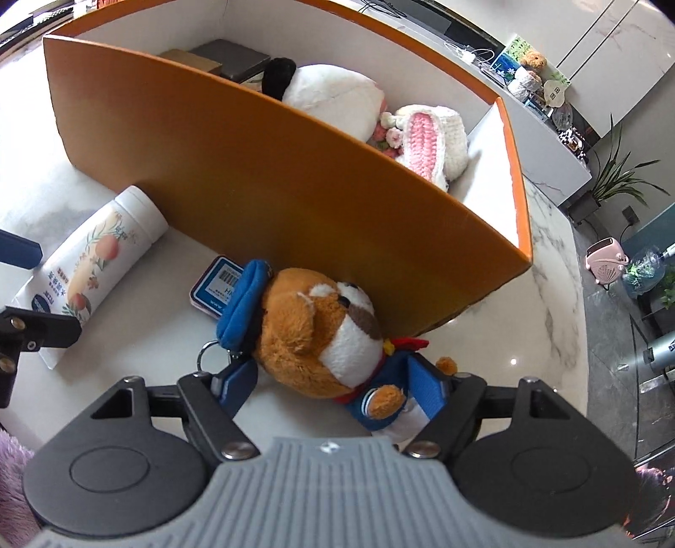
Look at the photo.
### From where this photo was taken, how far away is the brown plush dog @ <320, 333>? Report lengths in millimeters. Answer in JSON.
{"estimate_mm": 127}

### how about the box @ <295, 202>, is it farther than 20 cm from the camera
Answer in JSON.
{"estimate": false}

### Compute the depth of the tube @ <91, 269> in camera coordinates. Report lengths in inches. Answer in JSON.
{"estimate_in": 5.3}

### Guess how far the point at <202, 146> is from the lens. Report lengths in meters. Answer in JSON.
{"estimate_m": 0.119}

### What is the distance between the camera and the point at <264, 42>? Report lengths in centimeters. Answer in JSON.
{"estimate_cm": 25.0}

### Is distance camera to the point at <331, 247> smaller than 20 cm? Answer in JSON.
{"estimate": true}

